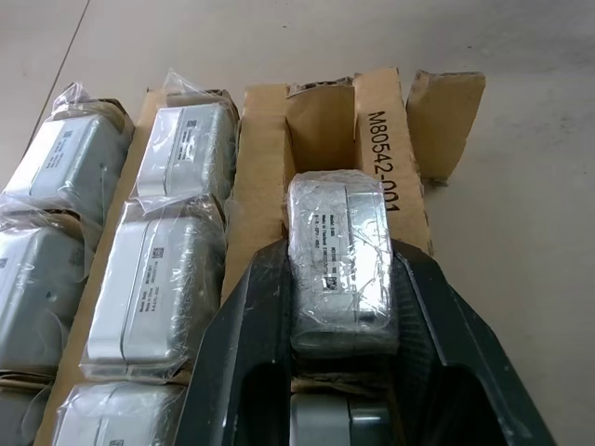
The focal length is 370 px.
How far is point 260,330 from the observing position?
61 millimetres

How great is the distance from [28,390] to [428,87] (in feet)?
0.485

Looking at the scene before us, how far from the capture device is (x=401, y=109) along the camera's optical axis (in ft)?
0.426

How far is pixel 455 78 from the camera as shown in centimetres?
12.2

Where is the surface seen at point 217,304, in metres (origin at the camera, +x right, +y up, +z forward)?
(-0.022, -0.022, 0.103)

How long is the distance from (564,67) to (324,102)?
0.142 metres

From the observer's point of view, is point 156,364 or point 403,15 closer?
point 156,364

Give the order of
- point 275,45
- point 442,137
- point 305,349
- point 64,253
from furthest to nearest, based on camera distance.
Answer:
point 275,45, point 442,137, point 64,253, point 305,349

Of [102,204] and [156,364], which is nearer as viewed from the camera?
[156,364]

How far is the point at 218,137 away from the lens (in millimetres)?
120

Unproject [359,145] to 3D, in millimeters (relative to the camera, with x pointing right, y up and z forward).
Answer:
(22, 28, 131)

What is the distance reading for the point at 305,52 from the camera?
8.24 inches

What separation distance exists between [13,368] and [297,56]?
19.1cm

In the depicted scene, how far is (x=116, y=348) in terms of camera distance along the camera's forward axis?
8.1cm

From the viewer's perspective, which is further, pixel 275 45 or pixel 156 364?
pixel 275 45

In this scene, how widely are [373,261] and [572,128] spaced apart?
0.147 m

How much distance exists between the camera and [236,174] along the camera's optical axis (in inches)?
4.91

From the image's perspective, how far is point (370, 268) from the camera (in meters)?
0.075

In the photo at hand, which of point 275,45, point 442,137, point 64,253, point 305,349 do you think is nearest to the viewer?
point 305,349

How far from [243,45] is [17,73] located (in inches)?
5.56

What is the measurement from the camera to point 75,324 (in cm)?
10.4

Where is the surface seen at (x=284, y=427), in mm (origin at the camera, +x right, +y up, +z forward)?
(-2, -36, 65)

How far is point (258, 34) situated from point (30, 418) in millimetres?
216
